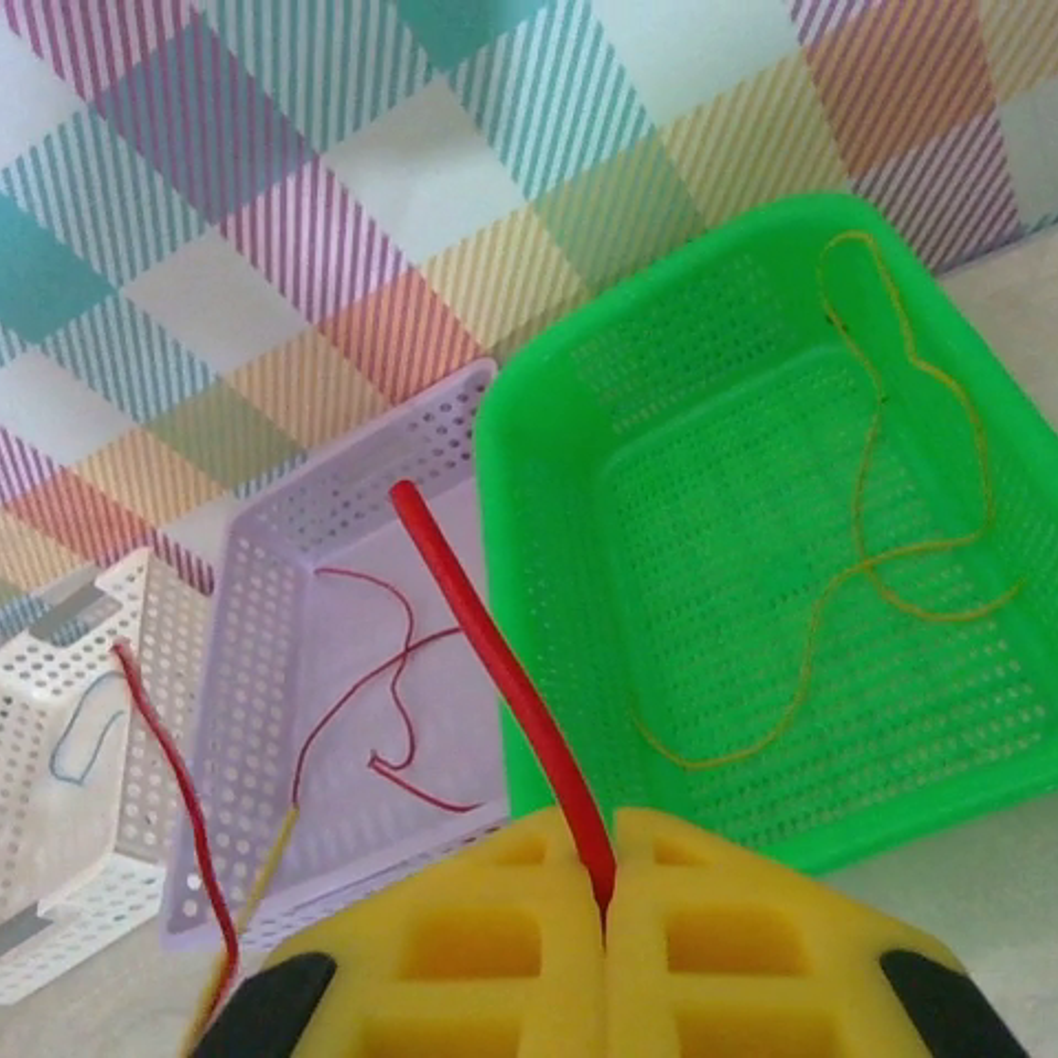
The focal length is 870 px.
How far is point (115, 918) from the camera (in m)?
0.57
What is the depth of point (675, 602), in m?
0.51
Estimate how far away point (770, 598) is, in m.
0.48
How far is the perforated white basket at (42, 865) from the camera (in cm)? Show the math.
Physical size ≈ 33.3 cm
Edges: (6, 1001), (133, 553)
Apparent size = √((133 − 6)² + (1001 − 553)²) = 466 px
Distance = focal length × physical size / apparent size = 870 × 33.3 / 466 = 62.2 cm
